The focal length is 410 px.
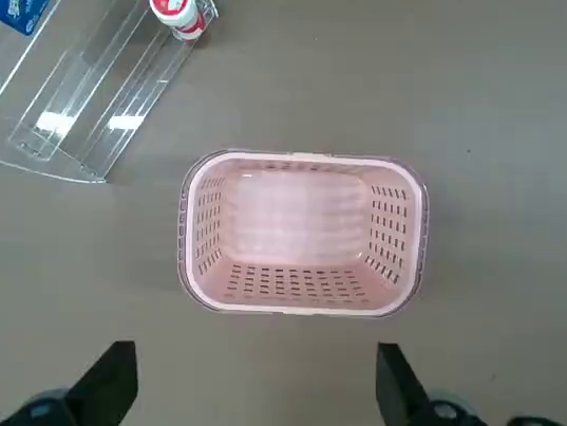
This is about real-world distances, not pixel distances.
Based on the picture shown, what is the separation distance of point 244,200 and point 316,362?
30.2cm

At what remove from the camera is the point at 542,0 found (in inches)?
25.33

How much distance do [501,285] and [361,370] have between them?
0.278m

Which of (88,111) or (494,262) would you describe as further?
(494,262)

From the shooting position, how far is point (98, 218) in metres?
0.657

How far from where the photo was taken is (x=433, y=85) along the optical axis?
25.71 inches

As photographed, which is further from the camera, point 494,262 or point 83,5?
point 494,262

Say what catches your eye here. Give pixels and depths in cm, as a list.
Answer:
- small red-and-white bottle (178, 8): 51.3 cm

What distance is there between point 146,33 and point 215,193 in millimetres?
269

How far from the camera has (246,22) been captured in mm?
631

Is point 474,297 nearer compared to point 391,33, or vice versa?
point 391,33

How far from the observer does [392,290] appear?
530 mm

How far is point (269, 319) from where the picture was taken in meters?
0.686

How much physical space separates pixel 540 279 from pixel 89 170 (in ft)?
2.508

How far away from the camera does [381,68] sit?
0.647 m

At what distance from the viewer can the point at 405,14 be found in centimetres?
63.8

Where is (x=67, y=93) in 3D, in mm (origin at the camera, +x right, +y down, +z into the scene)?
(-334, -184, 626)

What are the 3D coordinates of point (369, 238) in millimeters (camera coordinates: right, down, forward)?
(136, 41, 654)
